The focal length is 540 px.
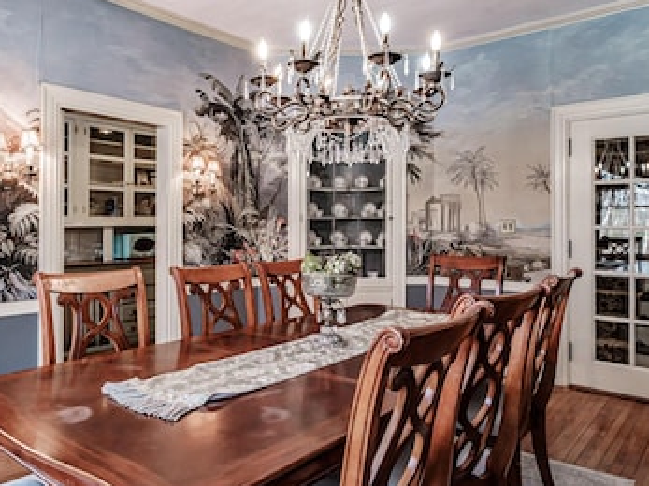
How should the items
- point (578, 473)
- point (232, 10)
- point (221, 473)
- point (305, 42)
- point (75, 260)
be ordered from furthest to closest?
point (75, 260) → point (232, 10) → point (578, 473) → point (305, 42) → point (221, 473)

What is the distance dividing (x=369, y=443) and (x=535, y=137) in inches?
150

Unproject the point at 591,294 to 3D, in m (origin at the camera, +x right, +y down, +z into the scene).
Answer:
(1.96, 0.37, 4.21)

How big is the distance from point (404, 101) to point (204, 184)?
2274mm

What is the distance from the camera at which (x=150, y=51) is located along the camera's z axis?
373cm

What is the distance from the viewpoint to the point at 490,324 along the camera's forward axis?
5.08ft

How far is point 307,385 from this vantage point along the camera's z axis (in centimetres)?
174

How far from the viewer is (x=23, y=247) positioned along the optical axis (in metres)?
3.05

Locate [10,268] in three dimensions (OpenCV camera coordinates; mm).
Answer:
(-1840, 146, 2995)

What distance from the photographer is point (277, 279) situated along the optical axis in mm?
3011

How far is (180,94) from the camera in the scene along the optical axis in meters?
3.97

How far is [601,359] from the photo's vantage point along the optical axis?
166 inches

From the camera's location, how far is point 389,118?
7.78ft

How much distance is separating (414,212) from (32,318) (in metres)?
3.17

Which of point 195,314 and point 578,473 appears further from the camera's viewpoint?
point 195,314

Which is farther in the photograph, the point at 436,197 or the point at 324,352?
the point at 436,197

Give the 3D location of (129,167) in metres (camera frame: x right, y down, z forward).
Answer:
(-1.93, -0.75, 5.12)

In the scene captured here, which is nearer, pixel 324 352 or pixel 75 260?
pixel 324 352

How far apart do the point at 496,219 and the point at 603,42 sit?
4.87 feet

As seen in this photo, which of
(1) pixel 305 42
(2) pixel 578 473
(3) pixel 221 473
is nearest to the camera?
(3) pixel 221 473

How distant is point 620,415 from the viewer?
3.74 m

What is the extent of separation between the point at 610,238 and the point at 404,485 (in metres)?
3.49

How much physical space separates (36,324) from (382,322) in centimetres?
206
